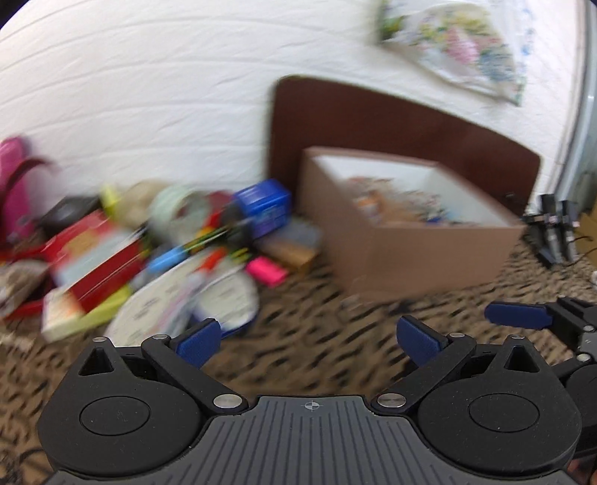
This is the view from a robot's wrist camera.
teleop here, will the blue box located at 264,202 fit between the pads at 20 cm open?
A. No
B. Yes
B
Estimate depth: the blue box located at 264,202.
A. 63.6 cm
B. 35.9 cm
B
If you stretched a string from the brown cardboard box located at 399,260 straight to the dark brown board located at 313,112, how long would it be?
A. 30.5 cm
B. 53.5 cm
C. 17.4 cm
D. 93.7 cm
A
